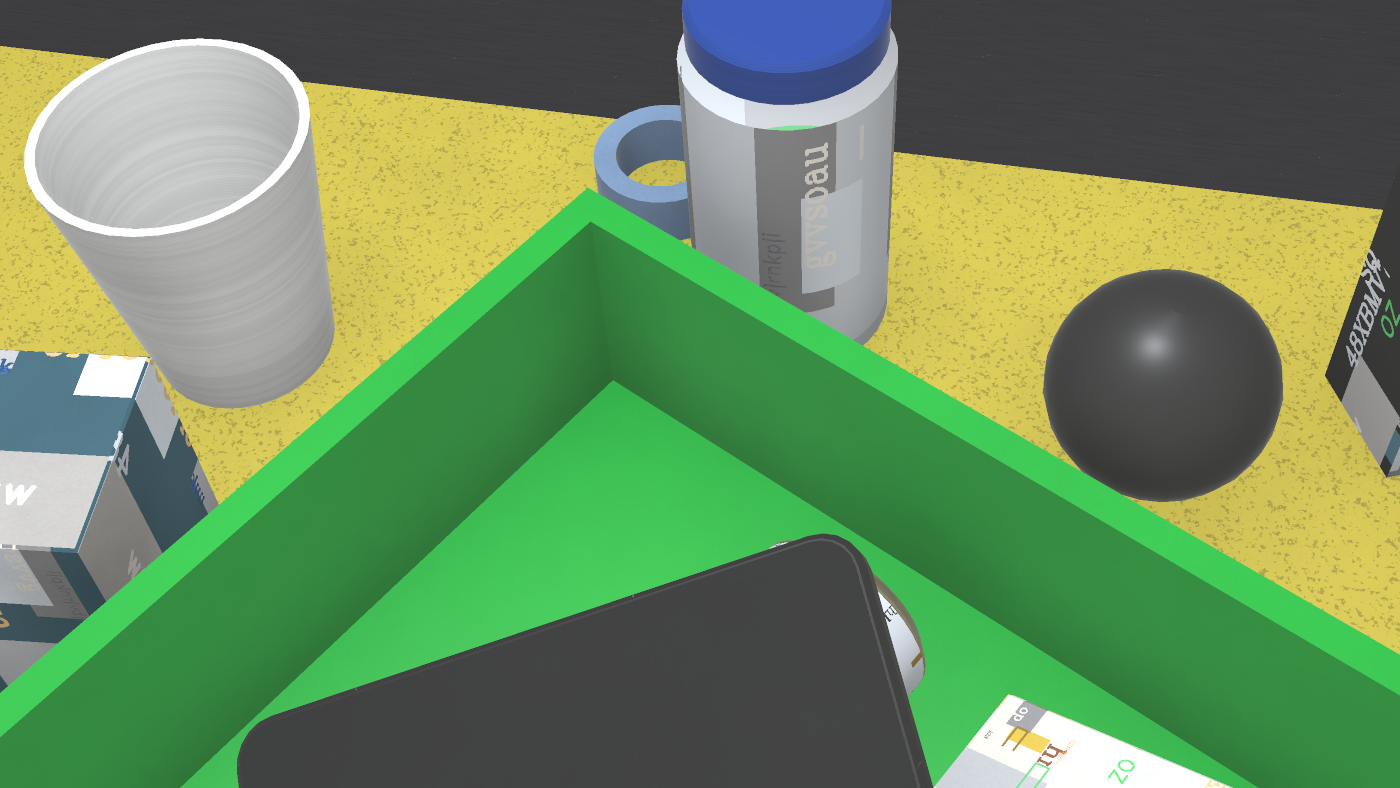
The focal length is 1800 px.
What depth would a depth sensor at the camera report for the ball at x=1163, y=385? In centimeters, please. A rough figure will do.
Approximately 48 cm
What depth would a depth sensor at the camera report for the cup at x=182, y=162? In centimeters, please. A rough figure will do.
Approximately 57 cm
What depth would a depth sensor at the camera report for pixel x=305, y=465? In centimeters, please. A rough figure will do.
Approximately 46 cm
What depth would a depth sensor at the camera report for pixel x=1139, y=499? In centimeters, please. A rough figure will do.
Approximately 51 cm
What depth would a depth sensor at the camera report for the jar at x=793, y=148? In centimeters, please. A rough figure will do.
Approximately 49 cm
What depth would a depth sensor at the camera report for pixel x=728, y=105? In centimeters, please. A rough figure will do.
Approximately 48 cm
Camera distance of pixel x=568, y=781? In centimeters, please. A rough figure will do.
Approximately 39 cm
